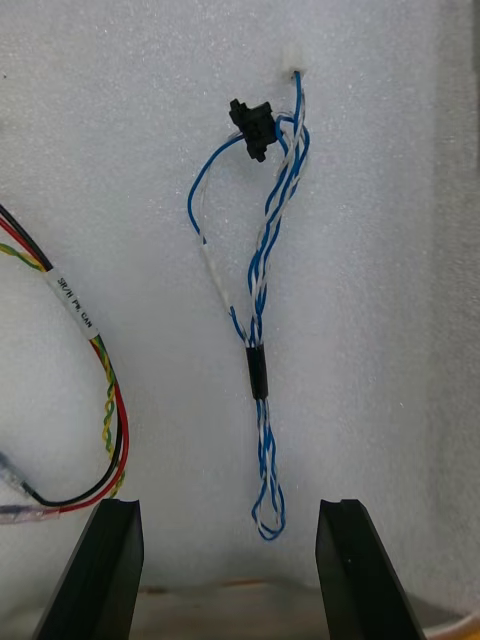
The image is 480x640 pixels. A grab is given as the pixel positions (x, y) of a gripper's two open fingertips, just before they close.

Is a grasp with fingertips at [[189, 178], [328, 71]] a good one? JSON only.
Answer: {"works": true}

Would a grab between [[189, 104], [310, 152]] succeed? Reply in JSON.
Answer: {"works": true}

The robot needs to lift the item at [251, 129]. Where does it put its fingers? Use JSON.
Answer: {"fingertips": [[204, 159], [310, 91]]}

